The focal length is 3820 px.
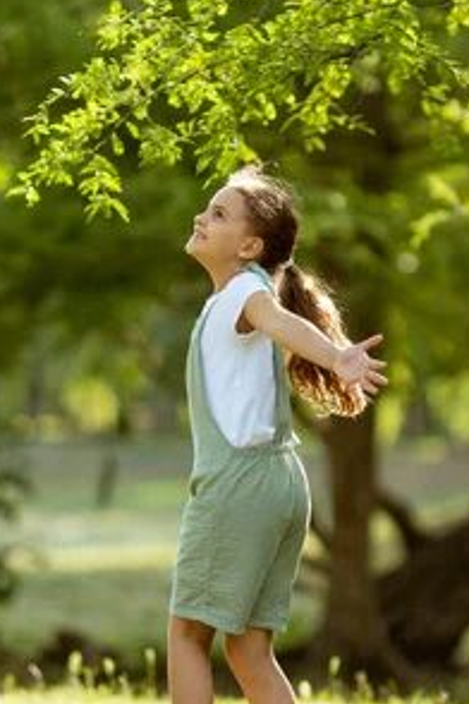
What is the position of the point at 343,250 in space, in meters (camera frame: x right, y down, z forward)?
(0.63, -0.59, 22.18)

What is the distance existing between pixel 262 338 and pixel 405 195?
12334mm

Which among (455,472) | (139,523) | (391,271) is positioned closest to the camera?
(391,271)

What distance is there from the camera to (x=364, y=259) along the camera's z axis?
2196cm

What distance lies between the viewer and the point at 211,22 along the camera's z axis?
1067cm

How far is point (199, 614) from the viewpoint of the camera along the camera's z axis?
9906 mm

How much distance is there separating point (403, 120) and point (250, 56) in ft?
43.1

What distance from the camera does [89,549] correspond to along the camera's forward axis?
51955mm

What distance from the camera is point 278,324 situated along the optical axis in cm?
981

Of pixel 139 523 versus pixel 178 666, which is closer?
pixel 178 666

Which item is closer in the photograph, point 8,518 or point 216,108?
point 216,108

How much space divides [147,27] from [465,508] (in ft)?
159

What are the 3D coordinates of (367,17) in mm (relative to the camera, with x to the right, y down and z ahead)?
(362, -910, 10413)

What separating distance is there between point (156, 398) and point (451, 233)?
673 centimetres

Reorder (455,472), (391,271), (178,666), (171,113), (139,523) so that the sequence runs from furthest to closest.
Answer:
(455,472) > (139,523) > (391,271) > (171,113) > (178,666)

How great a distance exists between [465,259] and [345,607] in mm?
4010

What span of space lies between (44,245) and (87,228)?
28 cm

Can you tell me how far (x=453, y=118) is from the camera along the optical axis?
17.5 meters

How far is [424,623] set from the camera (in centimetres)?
2895

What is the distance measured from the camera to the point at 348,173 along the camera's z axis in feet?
75.9

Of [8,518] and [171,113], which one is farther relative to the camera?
[8,518]

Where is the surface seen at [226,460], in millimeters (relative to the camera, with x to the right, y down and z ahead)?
(-22, 286, 10047)

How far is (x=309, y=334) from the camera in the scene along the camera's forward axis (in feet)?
31.8
